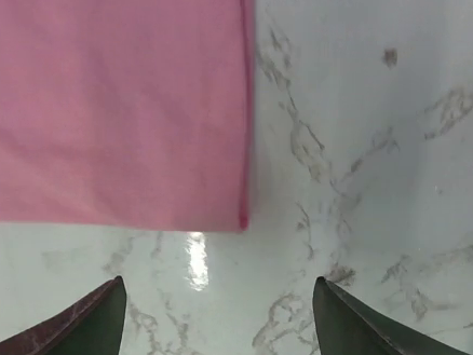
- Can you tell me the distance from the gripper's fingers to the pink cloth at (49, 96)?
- 4.2 inches.
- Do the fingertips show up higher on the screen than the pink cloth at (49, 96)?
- No.
